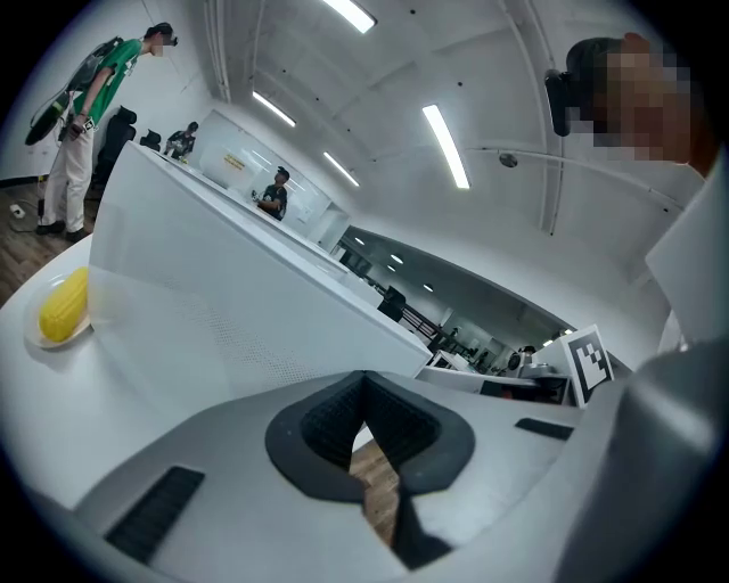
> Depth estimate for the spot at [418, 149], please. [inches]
Maybe 115.4 in.
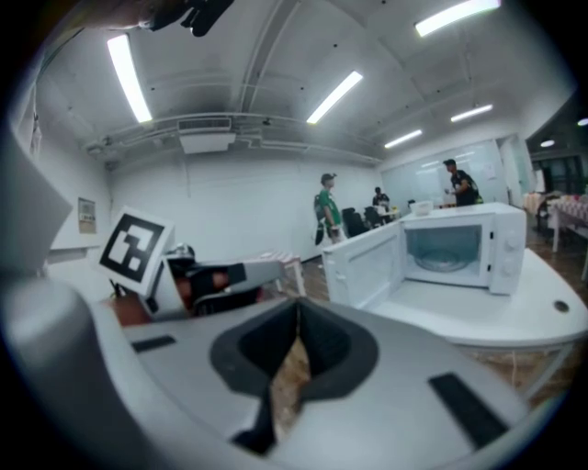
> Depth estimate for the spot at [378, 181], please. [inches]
Maybe 206.1 in.
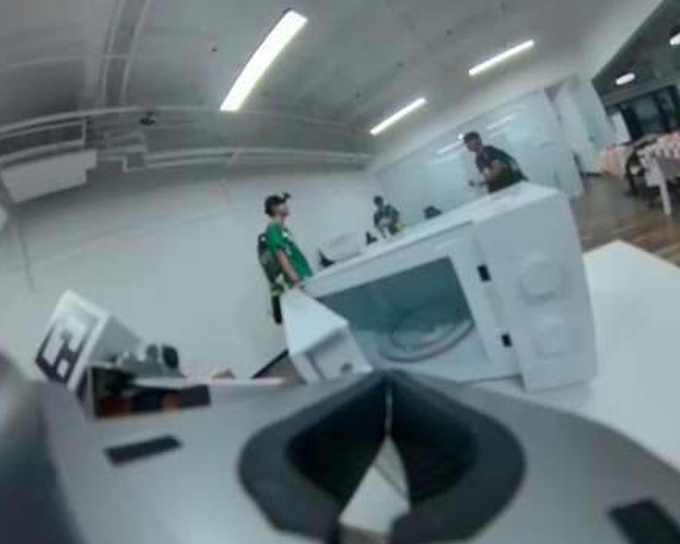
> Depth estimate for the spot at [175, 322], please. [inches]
Maybe 99.1 in.
